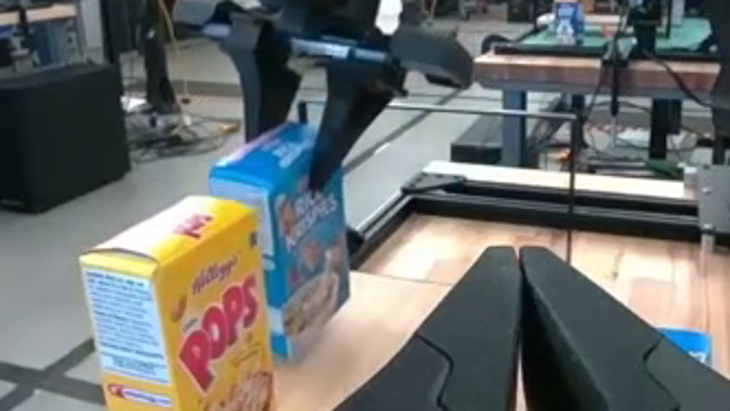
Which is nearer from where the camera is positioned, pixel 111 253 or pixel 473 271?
pixel 473 271

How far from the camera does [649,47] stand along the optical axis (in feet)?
5.844

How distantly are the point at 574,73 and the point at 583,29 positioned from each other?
37.9 centimetres

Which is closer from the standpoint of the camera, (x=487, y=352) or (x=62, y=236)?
(x=487, y=352)

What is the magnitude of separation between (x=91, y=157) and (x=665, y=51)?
9.533 feet

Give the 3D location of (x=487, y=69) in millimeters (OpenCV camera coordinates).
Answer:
(332, -368, 1877)

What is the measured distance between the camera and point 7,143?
3511 mm

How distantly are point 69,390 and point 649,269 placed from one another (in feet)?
6.319

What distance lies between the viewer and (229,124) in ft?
15.712

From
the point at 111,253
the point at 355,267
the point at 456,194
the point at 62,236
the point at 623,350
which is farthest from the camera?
the point at 62,236

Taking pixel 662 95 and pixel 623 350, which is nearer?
pixel 623 350

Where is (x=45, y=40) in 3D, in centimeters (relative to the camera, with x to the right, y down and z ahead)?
(-167.2, -88.2, 395.6)

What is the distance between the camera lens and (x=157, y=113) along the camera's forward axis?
4898 mm

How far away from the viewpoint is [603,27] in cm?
205.2

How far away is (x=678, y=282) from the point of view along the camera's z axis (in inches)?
23.97

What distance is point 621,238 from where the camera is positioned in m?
0.703

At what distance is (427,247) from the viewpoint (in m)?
0.717

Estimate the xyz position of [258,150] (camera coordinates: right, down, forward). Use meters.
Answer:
(-0.061, -0.033, 0.429)

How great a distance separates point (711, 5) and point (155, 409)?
0.516 metres

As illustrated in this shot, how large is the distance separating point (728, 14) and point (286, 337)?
0.438m

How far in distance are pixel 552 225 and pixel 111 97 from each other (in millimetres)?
3437

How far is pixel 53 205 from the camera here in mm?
3612

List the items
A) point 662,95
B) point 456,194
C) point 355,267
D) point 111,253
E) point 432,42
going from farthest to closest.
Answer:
point 662,95, point 456,194, point 355,267, point 432,42, point 111,253
